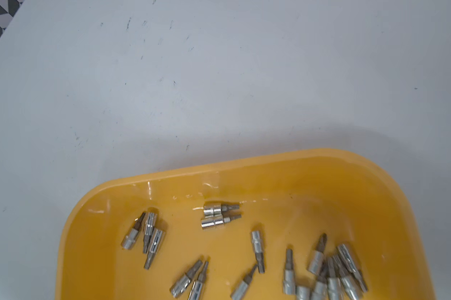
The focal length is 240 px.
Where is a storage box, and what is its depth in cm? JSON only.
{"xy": [389, 263], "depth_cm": 16.3}
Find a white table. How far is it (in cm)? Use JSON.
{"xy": [172, 76], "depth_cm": 28.0}
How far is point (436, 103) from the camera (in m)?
0.213
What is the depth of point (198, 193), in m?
0.217
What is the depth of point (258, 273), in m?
0.211
